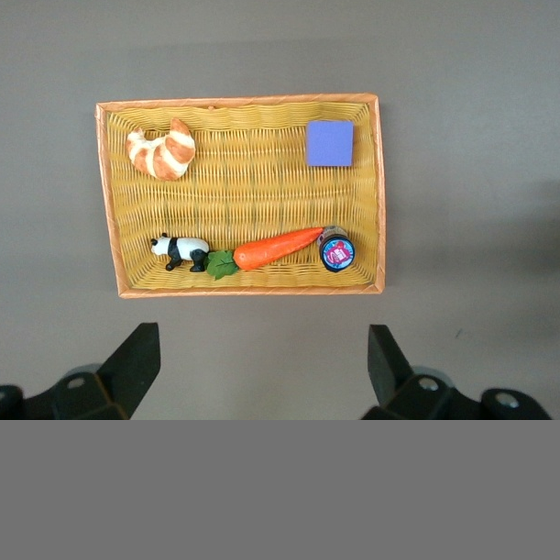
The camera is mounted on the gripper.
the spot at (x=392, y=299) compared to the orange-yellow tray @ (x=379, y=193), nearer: The orange-yellow tray @ (x=379, y=193)
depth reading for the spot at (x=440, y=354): 0.588 m
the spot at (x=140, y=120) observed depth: 0.528 m
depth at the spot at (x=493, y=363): 0.586 m
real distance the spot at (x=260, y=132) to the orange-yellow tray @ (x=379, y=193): 0.203 m
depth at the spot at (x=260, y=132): 0.549 m
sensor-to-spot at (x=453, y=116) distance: 0.540 m
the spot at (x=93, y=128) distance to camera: 0.562 m
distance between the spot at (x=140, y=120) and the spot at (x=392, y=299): 0.484 m
